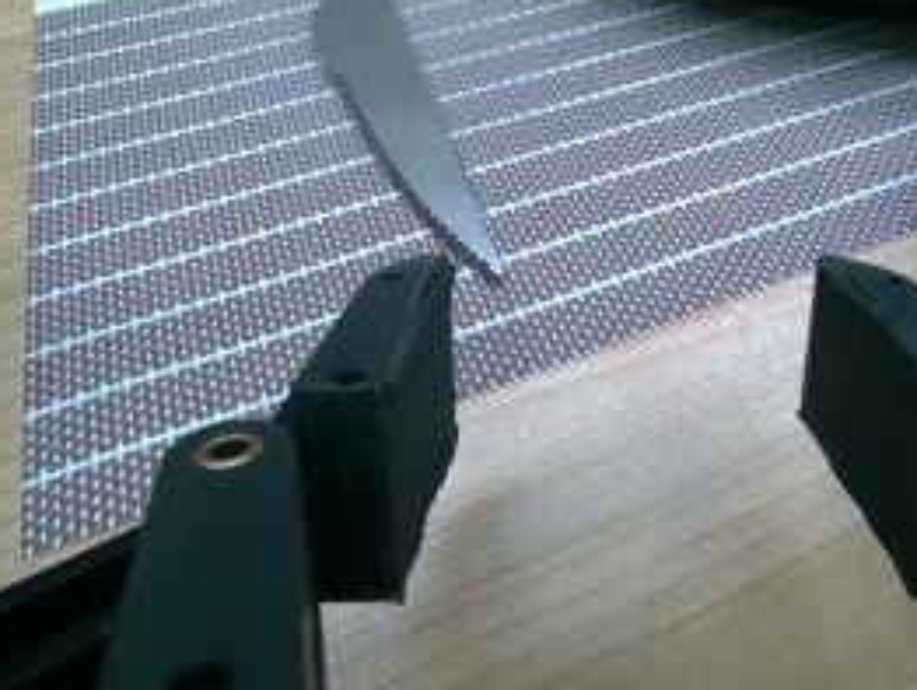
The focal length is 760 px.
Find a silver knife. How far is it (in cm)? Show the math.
Pixel: (369, 50)
Opposite edges: (343, 86), (413, 56)
Apparent size = √((413 - 343)² + (86 - 56)²) = 76 px
True size ≈ 1.9 cm
Depth = focal length · true size / apparent size = 760 · 1.9 / 76 = 19.0 cm
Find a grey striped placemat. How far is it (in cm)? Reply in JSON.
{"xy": [708, 134], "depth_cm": 17.0}
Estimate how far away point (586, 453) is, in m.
0.123
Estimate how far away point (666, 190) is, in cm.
15.9
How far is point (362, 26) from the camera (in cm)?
19.1
